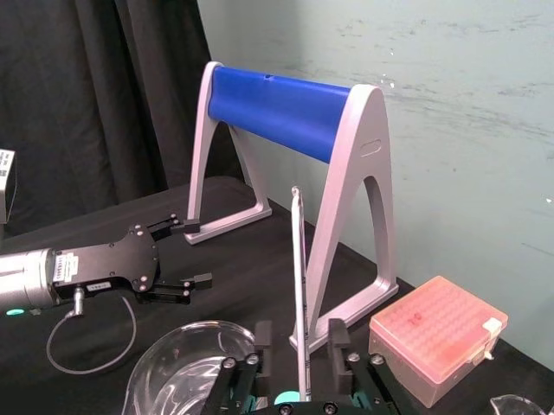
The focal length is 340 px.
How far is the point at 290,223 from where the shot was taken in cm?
61.9

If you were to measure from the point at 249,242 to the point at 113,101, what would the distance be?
63.0 cm

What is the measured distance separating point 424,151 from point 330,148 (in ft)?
1.461

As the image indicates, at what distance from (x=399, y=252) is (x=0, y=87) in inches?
46.08

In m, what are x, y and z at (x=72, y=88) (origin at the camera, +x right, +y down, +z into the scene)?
(-0.594, -0.356, 0.964)

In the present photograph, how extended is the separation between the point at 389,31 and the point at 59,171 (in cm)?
102.9

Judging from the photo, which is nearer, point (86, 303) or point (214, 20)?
point (86, 303)

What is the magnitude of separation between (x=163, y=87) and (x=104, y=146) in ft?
1.098

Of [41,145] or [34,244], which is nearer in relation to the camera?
[34,244]

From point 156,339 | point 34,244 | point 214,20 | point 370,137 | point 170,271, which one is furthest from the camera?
point 214,20

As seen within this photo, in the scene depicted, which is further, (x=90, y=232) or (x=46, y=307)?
(x=90, y=232)

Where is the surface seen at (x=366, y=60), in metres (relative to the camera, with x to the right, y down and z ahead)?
(0.183, -0.326, 0.722)

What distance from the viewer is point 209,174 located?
3.757 ft

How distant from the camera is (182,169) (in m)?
0.945

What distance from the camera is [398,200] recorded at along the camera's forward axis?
0.782 meters

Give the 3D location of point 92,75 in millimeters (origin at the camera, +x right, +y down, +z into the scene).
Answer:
(-499, -365, 896)

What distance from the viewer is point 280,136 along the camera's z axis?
37.1cm

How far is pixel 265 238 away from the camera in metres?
0.582

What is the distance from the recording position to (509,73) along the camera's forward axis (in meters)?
0.517

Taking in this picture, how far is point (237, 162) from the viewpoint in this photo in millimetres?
1218

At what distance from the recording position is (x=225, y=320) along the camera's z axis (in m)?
0.430

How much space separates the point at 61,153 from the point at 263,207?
788 mm

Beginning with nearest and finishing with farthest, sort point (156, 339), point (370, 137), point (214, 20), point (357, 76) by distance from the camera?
point (370, 137), point (156, 339), point (357, 76), point (214, 20)
